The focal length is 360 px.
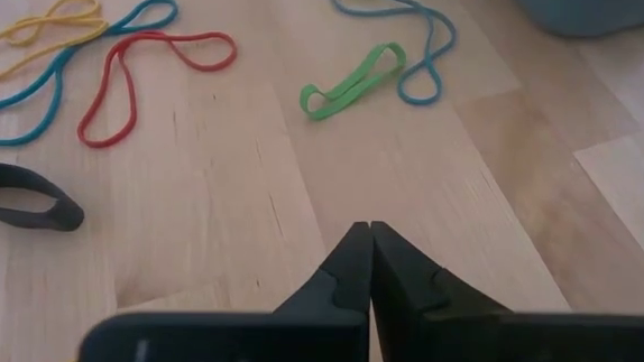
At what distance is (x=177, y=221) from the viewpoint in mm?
172

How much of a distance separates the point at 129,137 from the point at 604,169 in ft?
0.817

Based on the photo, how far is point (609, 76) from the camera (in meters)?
0.211

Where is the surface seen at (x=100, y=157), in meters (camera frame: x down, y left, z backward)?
(-0.012, 0.115, -0.191)

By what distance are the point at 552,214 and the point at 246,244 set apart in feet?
0.479

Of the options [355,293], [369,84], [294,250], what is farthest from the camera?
[369,84]

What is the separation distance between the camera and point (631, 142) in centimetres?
18.8

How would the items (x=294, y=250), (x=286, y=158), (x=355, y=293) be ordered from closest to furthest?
1. (x=355, y=293)
2. (x=294, y=250)
3. (x=286, y=158)

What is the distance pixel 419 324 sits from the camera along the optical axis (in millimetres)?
62

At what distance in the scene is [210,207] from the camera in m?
0.176

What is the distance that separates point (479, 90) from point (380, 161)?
0.254 ft

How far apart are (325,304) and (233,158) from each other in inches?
5.48

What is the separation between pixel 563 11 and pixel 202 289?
24.7cm

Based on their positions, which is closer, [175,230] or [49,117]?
[175,230]

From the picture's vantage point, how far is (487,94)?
8.11 inches

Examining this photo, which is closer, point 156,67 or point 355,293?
point 355,293

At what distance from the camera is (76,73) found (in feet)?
0.720

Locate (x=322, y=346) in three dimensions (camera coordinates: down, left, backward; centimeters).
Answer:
(1.6, 0.0, -3.4)

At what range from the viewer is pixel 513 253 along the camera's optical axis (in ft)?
0.531

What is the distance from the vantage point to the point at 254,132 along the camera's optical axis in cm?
19.6

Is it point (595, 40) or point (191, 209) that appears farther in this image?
point (595, 40)

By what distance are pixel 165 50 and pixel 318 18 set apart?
0.098 m

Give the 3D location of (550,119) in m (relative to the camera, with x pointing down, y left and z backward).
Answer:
(-0.034, -0.127, -0.197)
